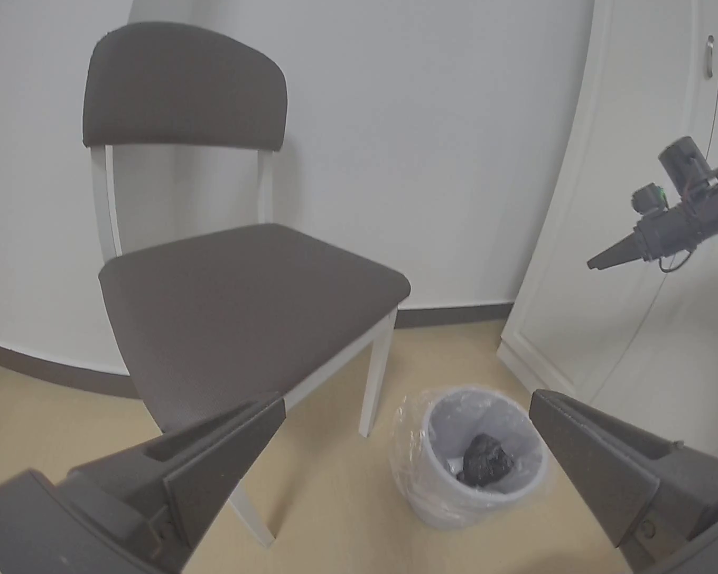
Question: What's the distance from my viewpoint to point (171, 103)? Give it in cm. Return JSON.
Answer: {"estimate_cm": 33.8}

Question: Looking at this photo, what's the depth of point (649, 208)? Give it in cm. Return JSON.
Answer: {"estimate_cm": 20.4}

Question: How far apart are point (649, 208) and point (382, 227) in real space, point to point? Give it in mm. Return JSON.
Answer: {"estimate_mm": 693}

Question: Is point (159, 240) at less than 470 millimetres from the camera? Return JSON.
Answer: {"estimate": false}

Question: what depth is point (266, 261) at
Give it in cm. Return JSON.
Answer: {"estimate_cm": 42.5}

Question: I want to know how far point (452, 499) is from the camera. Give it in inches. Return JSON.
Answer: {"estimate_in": 13.2}

